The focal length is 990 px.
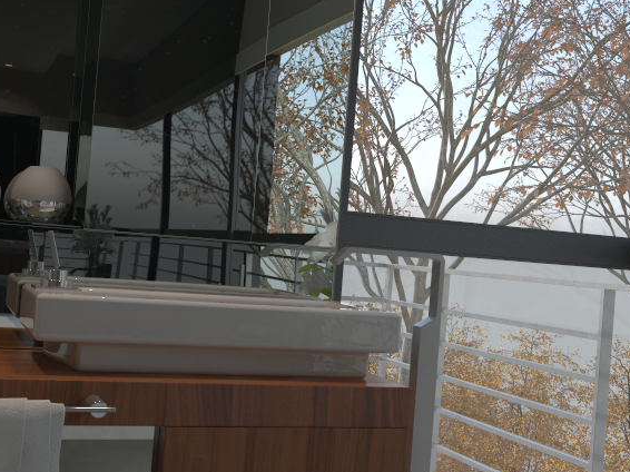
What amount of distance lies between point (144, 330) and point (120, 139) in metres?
0.55

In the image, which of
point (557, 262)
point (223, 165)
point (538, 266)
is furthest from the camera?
point (538, 266)

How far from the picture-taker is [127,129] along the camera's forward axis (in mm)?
2269

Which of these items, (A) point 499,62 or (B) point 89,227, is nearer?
(B) point 89,227

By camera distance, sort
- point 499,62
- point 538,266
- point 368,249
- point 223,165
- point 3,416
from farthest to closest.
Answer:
point 499,62, point 538,266, point 223,165, point 368,249, point 3,416

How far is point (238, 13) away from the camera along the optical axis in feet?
7.74

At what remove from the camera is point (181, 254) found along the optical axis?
7.66 feet

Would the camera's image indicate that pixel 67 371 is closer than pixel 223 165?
Yes

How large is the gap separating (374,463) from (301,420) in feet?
0.62

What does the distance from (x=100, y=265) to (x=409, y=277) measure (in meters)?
2.90

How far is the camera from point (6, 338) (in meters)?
2.20

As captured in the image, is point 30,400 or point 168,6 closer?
point 30,400

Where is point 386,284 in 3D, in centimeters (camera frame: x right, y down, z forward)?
(63, 42, 860)

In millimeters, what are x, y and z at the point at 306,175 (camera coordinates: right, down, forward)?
(-20, -150, 2444)

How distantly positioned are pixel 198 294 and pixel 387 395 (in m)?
0.51

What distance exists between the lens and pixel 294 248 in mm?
2435

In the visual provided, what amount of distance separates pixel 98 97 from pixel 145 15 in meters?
0.22

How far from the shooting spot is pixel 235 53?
236 cm

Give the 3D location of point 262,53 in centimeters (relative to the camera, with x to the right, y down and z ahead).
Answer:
(-13, -44, 238)

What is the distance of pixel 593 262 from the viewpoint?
109 inches

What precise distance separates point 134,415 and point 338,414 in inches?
16.1

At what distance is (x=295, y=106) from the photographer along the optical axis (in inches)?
95.7

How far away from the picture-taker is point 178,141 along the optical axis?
2.31m
